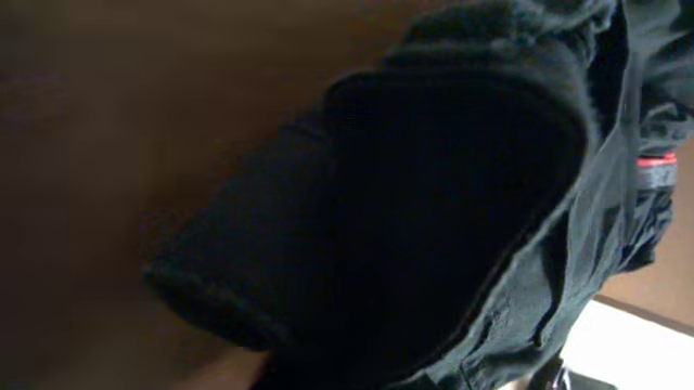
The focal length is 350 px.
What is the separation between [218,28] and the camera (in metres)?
0.067

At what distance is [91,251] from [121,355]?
24mm

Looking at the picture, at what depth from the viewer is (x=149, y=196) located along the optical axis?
0.066 meters

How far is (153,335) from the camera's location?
0.238 feet

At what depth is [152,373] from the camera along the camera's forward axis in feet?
0.244

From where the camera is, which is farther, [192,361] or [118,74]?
[192,361]

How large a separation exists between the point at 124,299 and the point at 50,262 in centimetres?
1.5

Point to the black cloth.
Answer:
(435, 206)

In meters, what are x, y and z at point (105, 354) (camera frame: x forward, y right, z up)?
(0.067, -0.046, -0.030)

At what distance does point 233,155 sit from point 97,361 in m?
0.047

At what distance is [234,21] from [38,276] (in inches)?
2.22

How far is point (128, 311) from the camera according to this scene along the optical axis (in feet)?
0.223

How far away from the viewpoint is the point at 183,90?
0.213ft

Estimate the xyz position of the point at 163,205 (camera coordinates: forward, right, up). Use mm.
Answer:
(68, -36, -2)

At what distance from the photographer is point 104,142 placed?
0.058 m

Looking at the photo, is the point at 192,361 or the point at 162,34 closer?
the point at 162,34

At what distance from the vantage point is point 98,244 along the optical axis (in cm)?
6.1
